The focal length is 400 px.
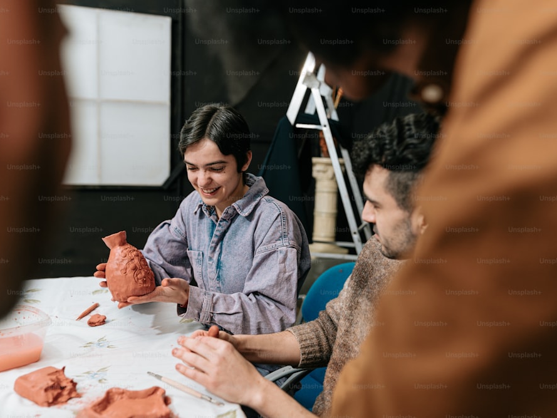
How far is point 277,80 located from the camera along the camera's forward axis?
233mm

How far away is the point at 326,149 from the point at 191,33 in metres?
1.27

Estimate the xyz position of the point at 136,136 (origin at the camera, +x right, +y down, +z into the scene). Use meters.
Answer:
(-0.29, -0.15, 0.80)

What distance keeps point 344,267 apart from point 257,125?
688 millimetres

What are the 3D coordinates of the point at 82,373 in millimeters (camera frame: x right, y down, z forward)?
(-299, 250, 605)

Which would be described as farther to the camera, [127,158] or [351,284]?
[127,158]

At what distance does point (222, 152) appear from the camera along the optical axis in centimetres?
95

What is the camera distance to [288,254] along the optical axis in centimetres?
92

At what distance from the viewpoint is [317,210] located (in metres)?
1.59

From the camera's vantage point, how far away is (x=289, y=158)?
4.21 ft

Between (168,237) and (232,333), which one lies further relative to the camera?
(168,237)

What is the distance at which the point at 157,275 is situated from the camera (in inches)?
40.6

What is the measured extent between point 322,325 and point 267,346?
138 millimetres

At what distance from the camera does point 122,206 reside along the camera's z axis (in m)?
1.64

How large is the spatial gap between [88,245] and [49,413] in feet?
3.32

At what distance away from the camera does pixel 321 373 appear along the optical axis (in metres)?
1.07

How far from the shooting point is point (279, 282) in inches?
35.1

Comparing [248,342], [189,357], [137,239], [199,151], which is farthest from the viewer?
[137,239]

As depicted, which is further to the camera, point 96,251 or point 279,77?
point 96,251

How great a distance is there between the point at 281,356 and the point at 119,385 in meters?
0.34

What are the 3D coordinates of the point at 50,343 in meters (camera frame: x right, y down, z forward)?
(-0.40, 0.24, 0.70)

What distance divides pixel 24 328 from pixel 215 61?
0.60 m

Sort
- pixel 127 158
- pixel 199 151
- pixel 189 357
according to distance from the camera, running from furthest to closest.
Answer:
pixel 127 158 > pixel 199 151 > pixel 189 357
